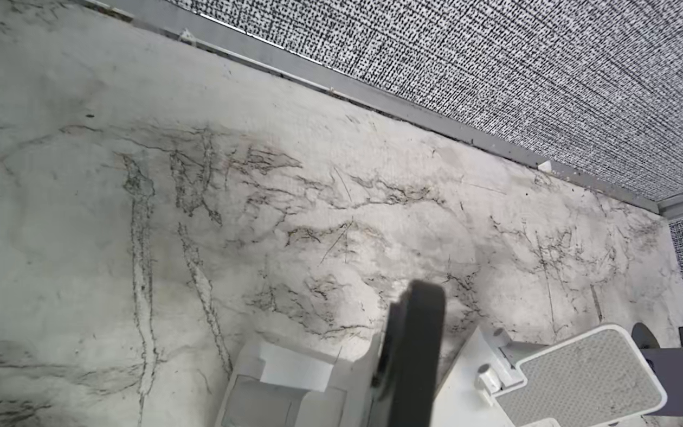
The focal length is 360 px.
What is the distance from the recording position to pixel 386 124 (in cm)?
32.9

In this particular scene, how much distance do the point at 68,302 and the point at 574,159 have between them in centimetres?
56.4

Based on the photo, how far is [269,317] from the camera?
0.226 metres

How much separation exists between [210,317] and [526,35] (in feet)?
1.095

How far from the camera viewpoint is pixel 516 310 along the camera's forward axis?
33.7 centimetres

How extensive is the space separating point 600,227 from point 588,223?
3.1cm

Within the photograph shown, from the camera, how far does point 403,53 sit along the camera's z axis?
33.9cm

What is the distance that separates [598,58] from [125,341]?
443 mm

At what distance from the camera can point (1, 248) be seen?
0.182m

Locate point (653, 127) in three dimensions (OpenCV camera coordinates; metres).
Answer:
(0.395, -0.101, 0.445)

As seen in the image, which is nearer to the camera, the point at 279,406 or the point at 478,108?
the point at 279,406

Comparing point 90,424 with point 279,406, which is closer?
point 279,406

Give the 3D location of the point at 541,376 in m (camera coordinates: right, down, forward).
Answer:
(0.132, 0.100, 0.219)

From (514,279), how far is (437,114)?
18.2 cm

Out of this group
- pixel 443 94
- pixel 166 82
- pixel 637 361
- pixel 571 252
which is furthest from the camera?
pixel 571 252

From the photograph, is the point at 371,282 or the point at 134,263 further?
the point at 371,282

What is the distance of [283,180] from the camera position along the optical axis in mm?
263

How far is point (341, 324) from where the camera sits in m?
0.247

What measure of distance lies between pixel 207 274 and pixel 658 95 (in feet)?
1.624

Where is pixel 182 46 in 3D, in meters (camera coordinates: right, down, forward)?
(-0.102, -0.100, 0.260)

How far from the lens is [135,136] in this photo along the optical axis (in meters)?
0.227

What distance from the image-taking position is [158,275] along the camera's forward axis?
207mm

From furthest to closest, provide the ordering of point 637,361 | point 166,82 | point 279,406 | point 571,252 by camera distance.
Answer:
point 571,252 > point 166,82 > point 637,361 > point 279,406
